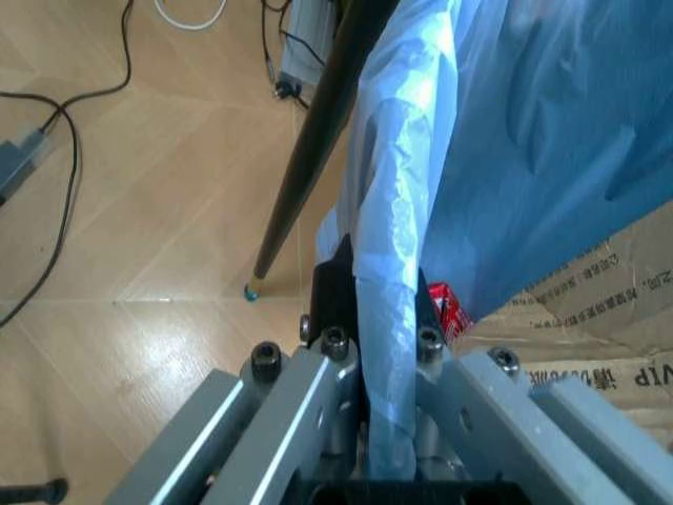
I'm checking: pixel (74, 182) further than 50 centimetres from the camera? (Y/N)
Y.

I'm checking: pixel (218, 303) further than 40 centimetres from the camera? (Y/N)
Y.

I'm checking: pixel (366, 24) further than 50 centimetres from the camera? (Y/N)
N.

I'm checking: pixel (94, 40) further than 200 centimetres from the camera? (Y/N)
N.

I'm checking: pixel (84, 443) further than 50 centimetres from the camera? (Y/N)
Y.

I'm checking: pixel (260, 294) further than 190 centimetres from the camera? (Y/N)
N.

